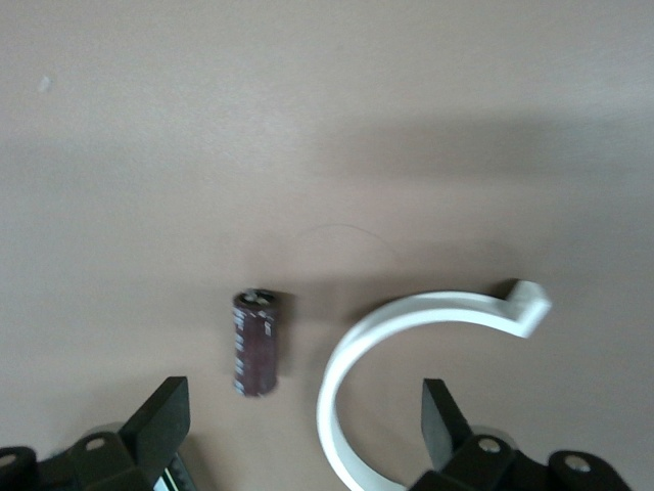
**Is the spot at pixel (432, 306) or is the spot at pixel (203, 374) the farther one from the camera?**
The spot at pixel (203, 374)

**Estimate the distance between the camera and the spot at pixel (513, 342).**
~24.8 centimeters

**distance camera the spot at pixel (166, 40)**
~22.1 centimeters

